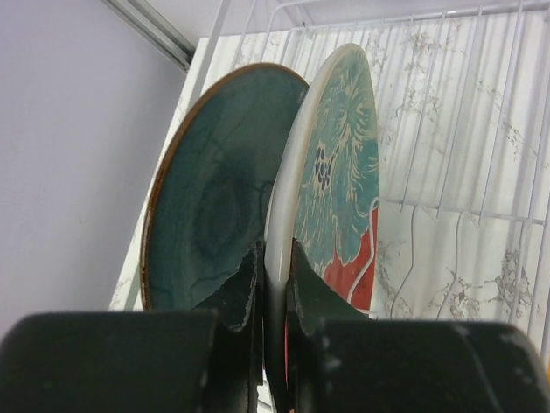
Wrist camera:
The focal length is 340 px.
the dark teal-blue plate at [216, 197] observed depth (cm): 18.9
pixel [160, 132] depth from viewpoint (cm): 54.5
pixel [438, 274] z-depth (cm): 28.8
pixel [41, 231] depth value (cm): 42.6
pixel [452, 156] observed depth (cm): 30.6
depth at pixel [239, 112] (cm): 19.0
